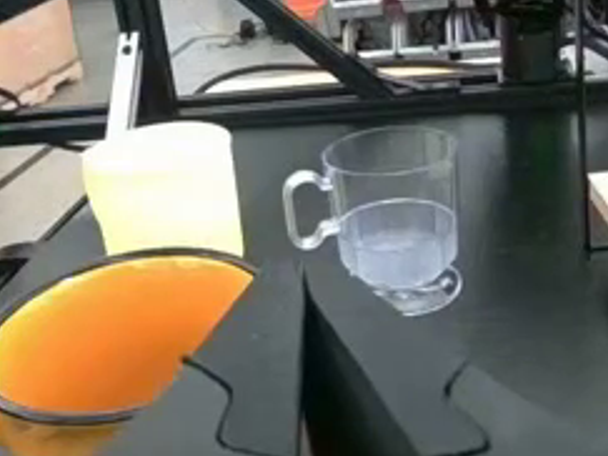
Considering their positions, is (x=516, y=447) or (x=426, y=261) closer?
(x=516, y=447)

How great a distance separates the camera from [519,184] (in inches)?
22.71

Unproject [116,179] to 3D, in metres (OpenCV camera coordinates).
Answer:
(-0.104, -0.027, 0.439)

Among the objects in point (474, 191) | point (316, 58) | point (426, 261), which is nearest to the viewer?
point (426, 261)

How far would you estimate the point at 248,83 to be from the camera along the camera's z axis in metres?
0.869

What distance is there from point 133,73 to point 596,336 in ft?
1.595

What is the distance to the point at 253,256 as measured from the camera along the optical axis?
529mm

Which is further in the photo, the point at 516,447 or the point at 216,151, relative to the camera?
the point at 216,151

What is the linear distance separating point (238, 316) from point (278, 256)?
437 mm

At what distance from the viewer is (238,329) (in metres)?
0.083

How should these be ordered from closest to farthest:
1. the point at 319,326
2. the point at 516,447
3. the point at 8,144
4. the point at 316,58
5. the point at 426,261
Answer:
1. the point at 516,447
2. the point at 319,326
3. the point at 426,261
4. the point at 316,58
5. the point at 8,144

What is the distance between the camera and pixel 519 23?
705mm

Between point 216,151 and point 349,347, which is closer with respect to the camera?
point 349,347

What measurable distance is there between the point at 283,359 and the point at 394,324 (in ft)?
0.046

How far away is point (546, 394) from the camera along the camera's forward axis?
1.227 ft

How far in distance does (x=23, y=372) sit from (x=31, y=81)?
143.89 inches

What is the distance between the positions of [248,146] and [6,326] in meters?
0.459

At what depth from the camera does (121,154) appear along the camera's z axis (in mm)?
461

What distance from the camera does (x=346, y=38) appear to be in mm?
2373

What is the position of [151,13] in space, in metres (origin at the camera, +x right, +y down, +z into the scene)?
(-0.147, -0.205, 0.753)

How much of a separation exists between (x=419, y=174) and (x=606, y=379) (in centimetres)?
12.6

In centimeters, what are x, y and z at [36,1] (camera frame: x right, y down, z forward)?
(-30.1, -25.4, 86.8)

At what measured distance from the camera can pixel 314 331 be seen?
0.089 meters
